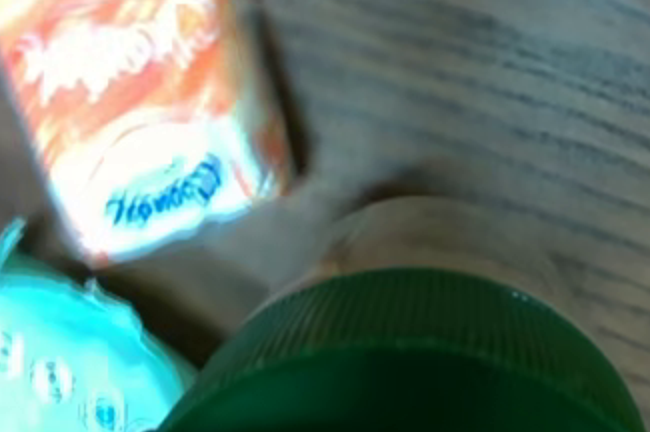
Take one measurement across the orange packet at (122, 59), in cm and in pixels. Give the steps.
Physical size ≈ 5.2 cm
Endpoints: (13, 96), (244, 19)
Apparent size = √((244 - 13)² + (96 - 19)²) = 243 px
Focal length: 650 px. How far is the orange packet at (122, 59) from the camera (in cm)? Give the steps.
Depth = focal length × physical size / apparent size = 650 × 5.2 / 243 = 13.9 cm
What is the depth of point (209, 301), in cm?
17.5
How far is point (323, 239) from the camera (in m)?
0.171
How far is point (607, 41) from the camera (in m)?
0.159
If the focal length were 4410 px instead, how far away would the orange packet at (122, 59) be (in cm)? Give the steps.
Depth = focal length × physical size / apparent size = 4410 × 5.2 / 243 = 94.4 cm
